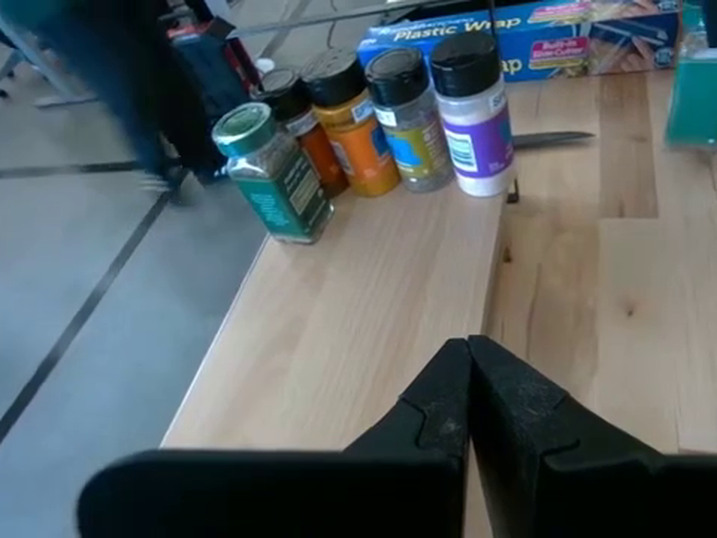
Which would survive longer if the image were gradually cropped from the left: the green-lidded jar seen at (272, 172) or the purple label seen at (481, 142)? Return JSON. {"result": "the purple label"}
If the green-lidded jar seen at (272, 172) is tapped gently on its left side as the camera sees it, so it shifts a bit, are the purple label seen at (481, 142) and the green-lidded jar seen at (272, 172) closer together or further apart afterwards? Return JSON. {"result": "closer together"}
